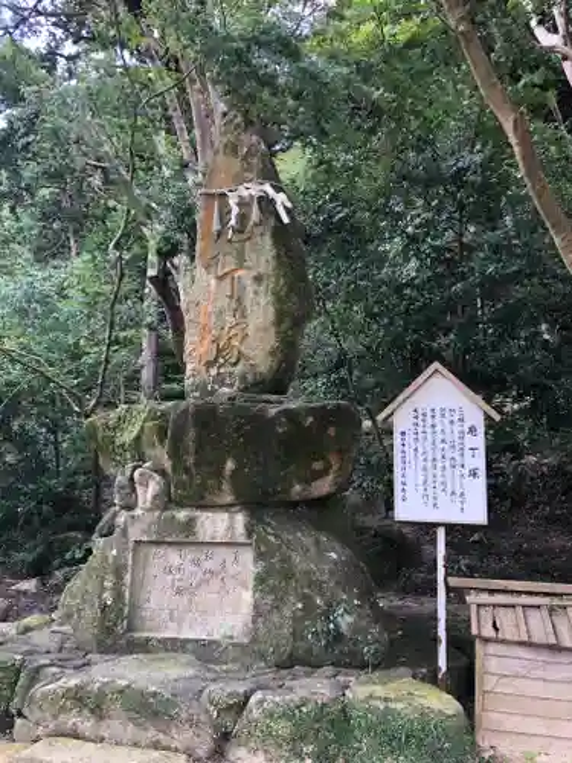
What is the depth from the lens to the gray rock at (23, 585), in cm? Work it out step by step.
Edges: (9, 588), (41, 584)
Real size across the line of sight ≈ 33.2 cm
Apparent size = √((41 - 9)² + (588 - 584)²) = 32 px
Focal length ≈ 720 px
Depth = focal length · real size / apparent size = 720 · 33.2 / 32 = 747.0 cm
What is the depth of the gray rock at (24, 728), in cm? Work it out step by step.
Edges: (12, 732), (39, 732)
Real size across the line of sight ≈ 13.7 cm
Apparent size = 39 - 12 = 27 px
Depth = focal length · real size / apparent size = 720 · 13.7 / 27 = 365.3 cm
